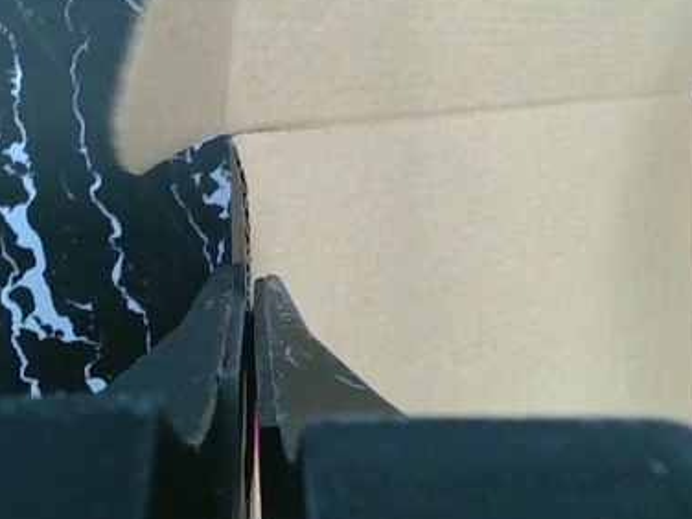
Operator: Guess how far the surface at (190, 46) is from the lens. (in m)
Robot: 0.149
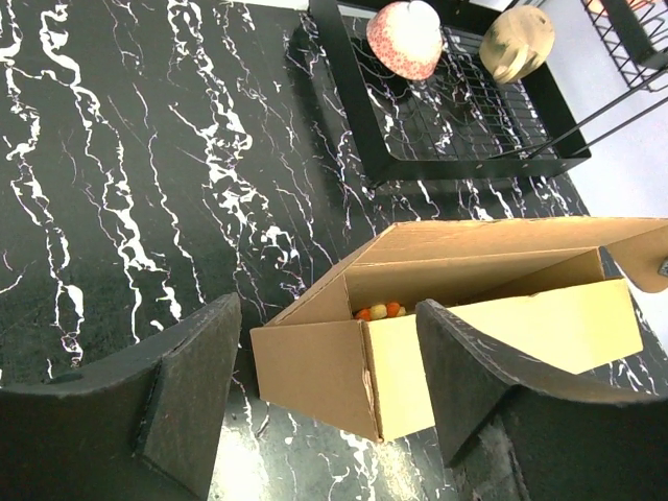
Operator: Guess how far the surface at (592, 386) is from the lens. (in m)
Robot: 0.072
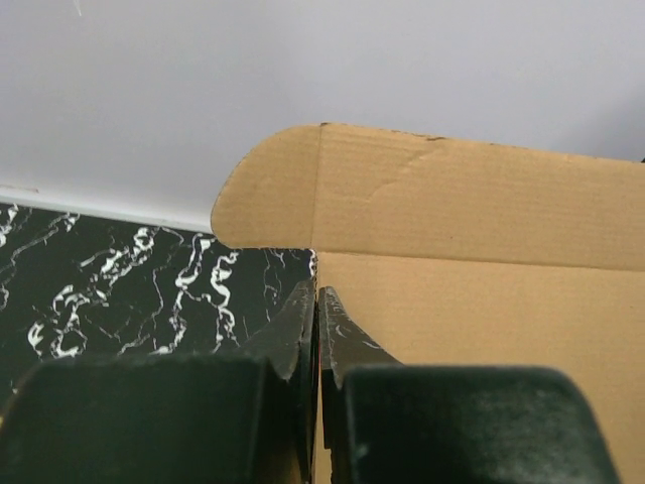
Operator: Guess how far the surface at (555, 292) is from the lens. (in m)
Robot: 0.235
